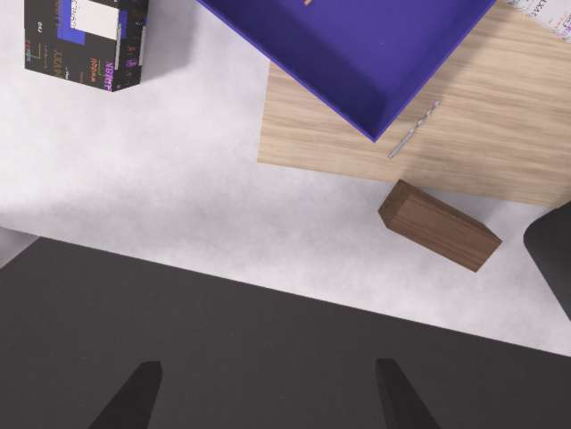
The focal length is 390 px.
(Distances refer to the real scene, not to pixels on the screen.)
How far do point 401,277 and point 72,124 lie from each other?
1.105ft

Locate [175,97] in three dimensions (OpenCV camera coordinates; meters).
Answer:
(-0.092, -0.097, 0.321)

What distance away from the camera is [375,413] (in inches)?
53.06

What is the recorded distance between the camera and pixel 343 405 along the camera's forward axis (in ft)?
4.369

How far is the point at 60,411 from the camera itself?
1.344 meters

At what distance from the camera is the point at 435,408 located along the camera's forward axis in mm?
1339

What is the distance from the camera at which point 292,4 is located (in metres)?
0.289

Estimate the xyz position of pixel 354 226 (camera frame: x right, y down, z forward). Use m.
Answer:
(0.066, 0.012, 0.370)

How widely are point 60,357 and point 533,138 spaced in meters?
1.408

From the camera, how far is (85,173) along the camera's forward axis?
349 mm

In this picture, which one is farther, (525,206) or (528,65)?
(525,206)

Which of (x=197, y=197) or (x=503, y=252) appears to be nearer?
(x=197, y=197)

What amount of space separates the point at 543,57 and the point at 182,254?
1.168ft

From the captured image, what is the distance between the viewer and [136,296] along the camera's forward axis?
114.5cm

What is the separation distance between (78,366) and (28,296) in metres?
0.291

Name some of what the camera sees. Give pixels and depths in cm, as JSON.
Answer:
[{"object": "block", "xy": [437, 226], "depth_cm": 32.7}, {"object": "box", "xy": [86, 40], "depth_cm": 25.2}]

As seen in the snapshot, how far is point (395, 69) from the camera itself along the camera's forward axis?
308mm

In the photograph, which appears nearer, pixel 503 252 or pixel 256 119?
pixel 256 119
